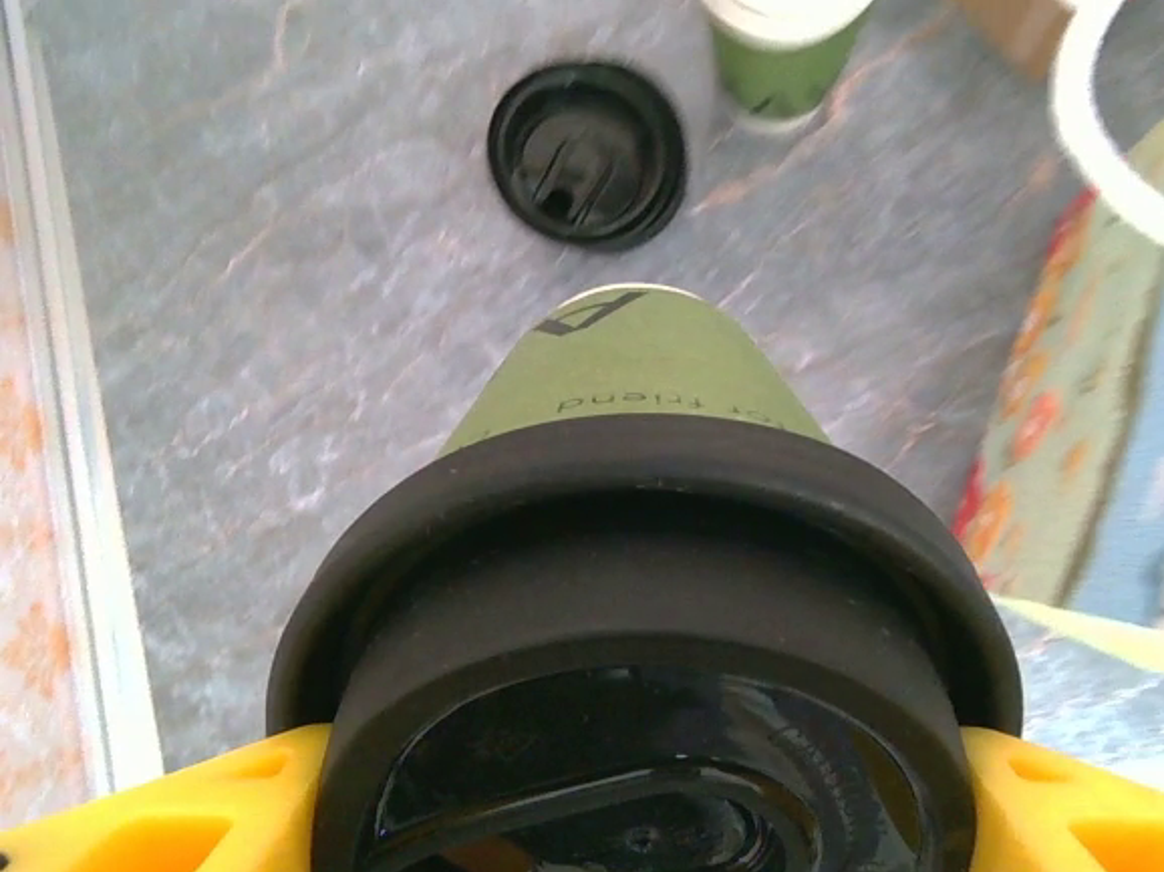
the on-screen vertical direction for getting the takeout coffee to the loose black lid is up
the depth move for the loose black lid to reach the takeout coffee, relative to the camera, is closer
